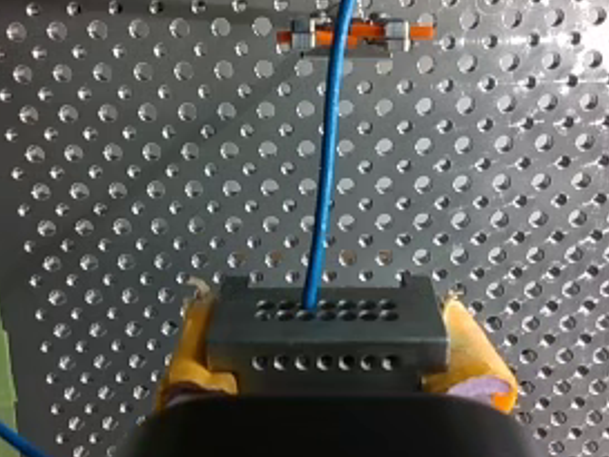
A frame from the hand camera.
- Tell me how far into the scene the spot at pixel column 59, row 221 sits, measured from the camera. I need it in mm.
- About 359 mm
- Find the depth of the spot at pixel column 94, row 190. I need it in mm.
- About 353 mm
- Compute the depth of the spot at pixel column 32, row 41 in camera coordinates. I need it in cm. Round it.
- About 33 cm
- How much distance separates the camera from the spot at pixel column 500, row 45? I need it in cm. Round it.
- About 33 cm
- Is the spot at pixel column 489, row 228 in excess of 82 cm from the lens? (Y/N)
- N
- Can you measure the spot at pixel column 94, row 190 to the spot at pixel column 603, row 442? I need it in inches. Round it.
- About 13 in
